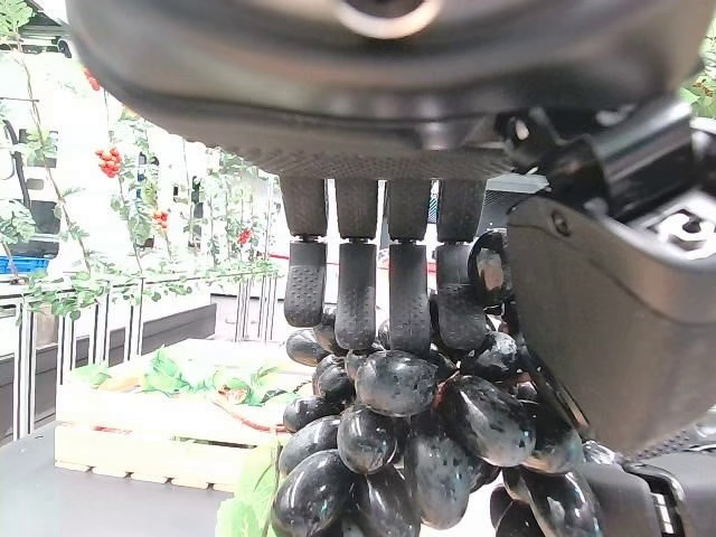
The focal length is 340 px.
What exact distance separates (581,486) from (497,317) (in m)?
0.056

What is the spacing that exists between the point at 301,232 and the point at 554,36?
104 mm

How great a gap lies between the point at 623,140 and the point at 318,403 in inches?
4.92

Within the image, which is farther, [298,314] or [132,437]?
[132,437]

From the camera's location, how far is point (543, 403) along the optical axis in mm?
92

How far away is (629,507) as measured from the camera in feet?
0.379

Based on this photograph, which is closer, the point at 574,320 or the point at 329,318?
the point at 574,320

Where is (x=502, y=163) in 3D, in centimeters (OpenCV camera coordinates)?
(2.6, -2.3, 6.8)

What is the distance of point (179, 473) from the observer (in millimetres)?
479

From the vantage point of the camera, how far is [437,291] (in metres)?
0.122

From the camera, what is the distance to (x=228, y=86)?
0.162ft

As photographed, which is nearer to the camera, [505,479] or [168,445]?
[505,479]

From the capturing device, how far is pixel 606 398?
0.066 m

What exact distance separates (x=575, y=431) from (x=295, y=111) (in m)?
0.094

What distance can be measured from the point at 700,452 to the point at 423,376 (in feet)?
0.495

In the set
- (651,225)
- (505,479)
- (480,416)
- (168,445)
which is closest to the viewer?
(651,225)

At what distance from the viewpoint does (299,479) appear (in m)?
0.093

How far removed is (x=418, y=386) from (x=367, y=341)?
3.2cm

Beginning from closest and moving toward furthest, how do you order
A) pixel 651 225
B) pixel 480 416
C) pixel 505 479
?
pixel 651 225 < pixel 480 416 < pixel 505 479

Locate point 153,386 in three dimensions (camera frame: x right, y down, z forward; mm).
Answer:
(-374, 184, 575)

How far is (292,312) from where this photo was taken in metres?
0.128

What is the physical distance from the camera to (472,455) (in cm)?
8.9

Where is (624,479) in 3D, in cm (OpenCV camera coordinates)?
(9.1, 7.3, 12.2)
